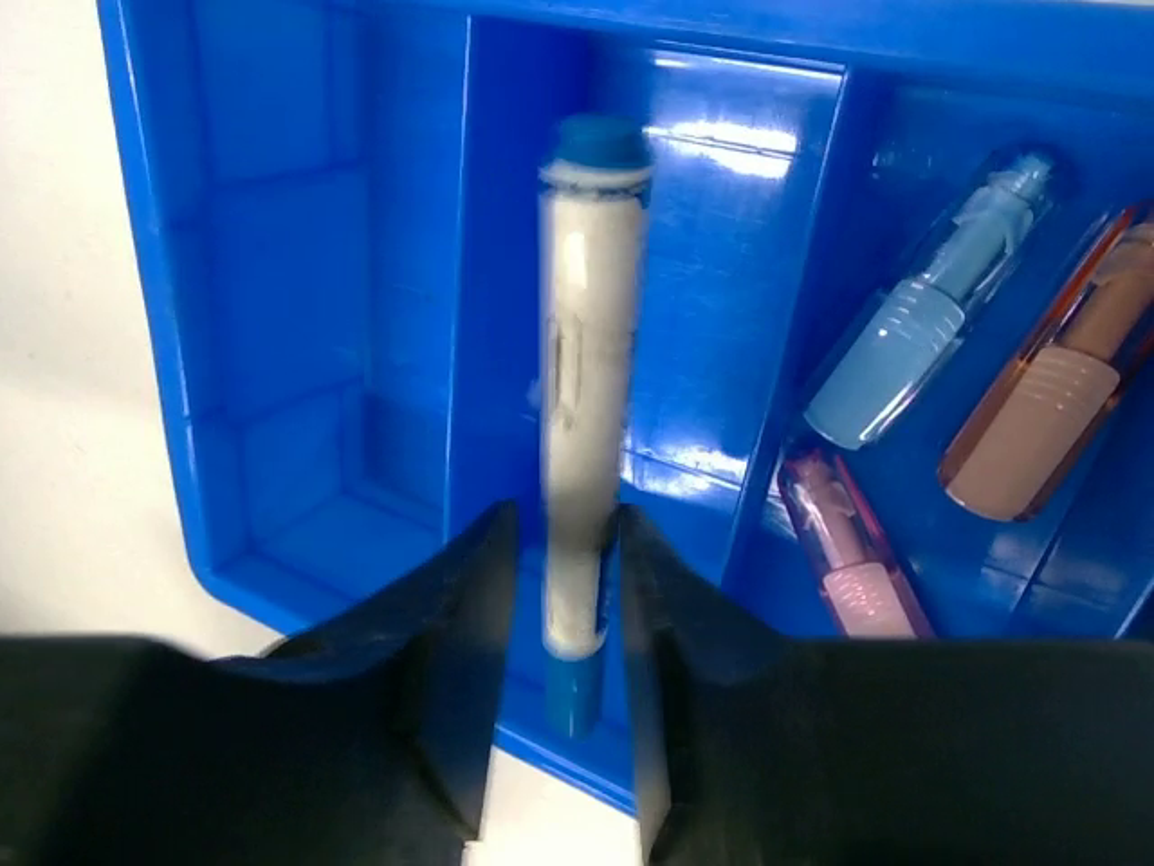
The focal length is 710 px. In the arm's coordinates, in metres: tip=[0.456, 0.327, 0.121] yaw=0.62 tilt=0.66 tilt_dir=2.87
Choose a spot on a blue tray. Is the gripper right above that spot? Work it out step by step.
Blue tray: at (334, 157)
Spot straight below the gripper: (565, 518)
Gap right in the picture ≈ -0.123 m
Gap up in the picture ≈ 0.071 m
Picture right, in the arm's axes = (cos(yaw), sin(yaw)) = (cos(0.62), sin(0.62)) = (0.814, 0.581)
Picture up, in the arm's axes = (-sin(yaw), cos(yaw)) = (-0.581, 0.814)
Move = gap right × picture right + gap up × picture up = -0.123 × (0.814, 0.581) + 0.071 × (-0.581, 0.814) = (-0.141, -0.014) m
Target = tip + move = (0.456, 0.327) + (-0.141, -0.014) = (0.315, 0.313) m
Length of the move = √((-0.141)² + (-0.014)²) = 0.142 m
Lined up (within 0.02 m)? 0.142 ≥ 0.02, so no
